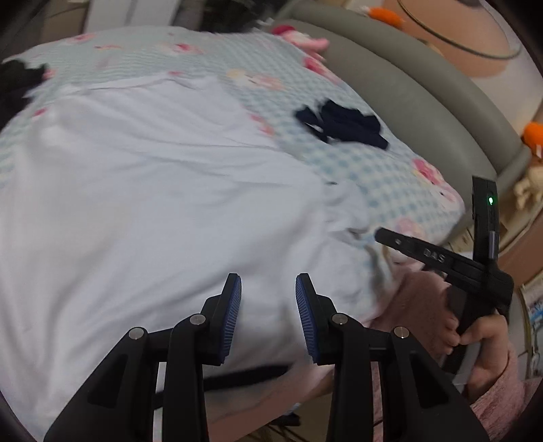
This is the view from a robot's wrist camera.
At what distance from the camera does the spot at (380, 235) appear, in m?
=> It's 0.213 m away.
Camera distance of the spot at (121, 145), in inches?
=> The spot at (121, 145) sits about 7.6 in away.
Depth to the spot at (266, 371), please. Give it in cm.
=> It's about 13.1 cm away.
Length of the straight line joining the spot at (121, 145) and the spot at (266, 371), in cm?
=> Around 27.6 cm.
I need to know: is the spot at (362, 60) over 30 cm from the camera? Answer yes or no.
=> Yes
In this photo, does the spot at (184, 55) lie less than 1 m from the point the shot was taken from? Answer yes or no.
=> Yes
